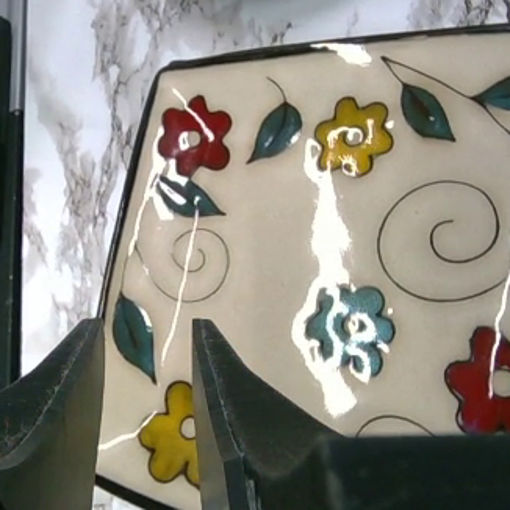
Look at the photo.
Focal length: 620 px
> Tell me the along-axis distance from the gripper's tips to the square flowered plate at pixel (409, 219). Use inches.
about 3.2 inches
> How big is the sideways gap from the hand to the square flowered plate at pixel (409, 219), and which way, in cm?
9.9 centimeters right
